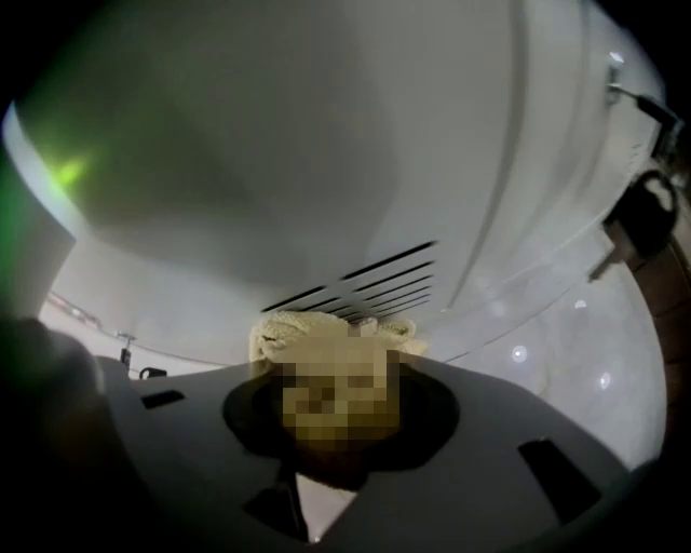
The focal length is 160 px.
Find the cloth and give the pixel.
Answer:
[324,329]

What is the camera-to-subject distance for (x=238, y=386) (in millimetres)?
47

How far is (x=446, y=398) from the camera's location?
4.6 centimetres

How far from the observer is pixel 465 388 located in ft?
0.149

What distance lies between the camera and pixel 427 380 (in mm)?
56

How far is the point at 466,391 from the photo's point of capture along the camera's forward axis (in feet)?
0.143

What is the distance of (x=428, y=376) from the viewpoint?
0.186 feet
